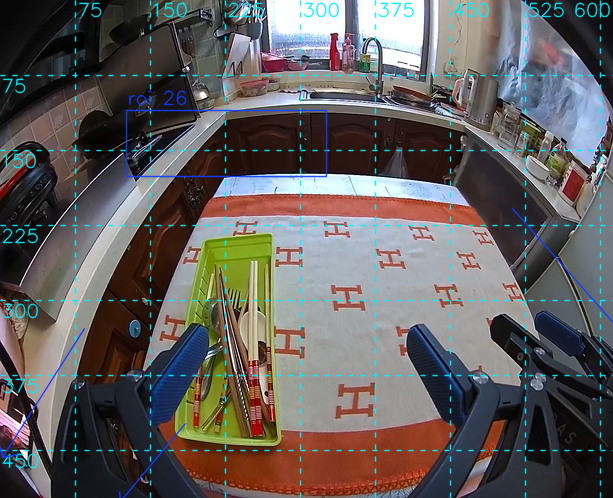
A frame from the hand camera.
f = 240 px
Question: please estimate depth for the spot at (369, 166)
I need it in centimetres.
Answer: 99.4 cm

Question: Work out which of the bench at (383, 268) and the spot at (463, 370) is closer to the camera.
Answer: the spot at (463, 370)

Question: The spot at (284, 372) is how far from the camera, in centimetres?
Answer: 27.3 cm

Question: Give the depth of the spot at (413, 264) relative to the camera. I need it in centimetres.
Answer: 38.2 cm

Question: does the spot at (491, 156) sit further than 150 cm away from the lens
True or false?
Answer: false

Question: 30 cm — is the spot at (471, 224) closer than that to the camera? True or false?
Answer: false

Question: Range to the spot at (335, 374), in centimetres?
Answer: 27.0 cm

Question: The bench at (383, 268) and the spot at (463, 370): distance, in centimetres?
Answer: 31.8 cm

